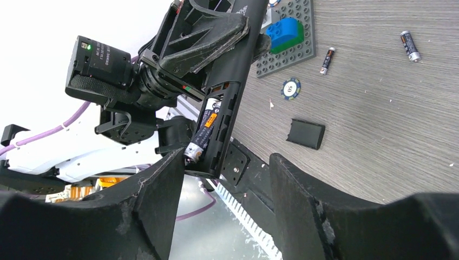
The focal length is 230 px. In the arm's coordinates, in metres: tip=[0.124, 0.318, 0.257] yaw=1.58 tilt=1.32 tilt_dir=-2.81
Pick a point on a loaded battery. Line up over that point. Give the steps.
Loaded battery: pixel (198, 144)
Spot straight below the gripper: (226, 157)
Error right in the image ≈ -0.006 m
Error up in the image ≈ 0.007 m
Image right, in the arm's axes = (cos(yaw), sin(yaw)) = (cos(1.58), sin(1.58)) = (-0.009, 1.000)
Image up, in the arm's axes = (-sin(yaw), cos(yaw)) = (-1.000, -0.009)
Move = error right * image right + error up * image up = -0.006 * (-0.009, 1.000) + 0.007 * (-1.000, -0.009) = (-0.007, -0.006) m
Goal = tip + move = (0.124, 0.318) + (-0.007, -0.006) = (0.117, 0.312) m
Length of the move = sqrt((-0.007)^2 + (-0.006)^2) = 0.009 m
Lined up to begin with (within 0.02 m)? 0.009 < 0.02, so yes
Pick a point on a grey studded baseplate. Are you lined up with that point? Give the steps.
Grey studded baseplate: pixel (270, 60)
Spot straight below the gripper: (226, 157)
Error right in the image ≈ -0.143 m (measured parallel to the ground, though from here the point appears right of the landing spot)
Error up in the image ≈ 0.232 m
Image right, in the arm's axes = (cos(yaw), sin(yaw)) = (cos(1.58), sin(1.58)) = (-0.009, 1.000)
Image up, in the arm's axes = (-sin(yaw), cos(yaw)) = (-1.000, -0.009)
Move = error right * image right + error up * image up = -0.143 * (-0.009, 1.000) + 0.232 * (-1.000, -0.009) = (-0.231, -0.145) m
Goal = tip + move = (0.124, 0.318) + (-0.231, -0.145) = (-0.107, 0.173) m
Length of the move = sqrt((-0.231)^2 + (-0.145)^2) = 0.273 m
Lined up (within 0.02 m)? 0.273 >= 0.02, so no
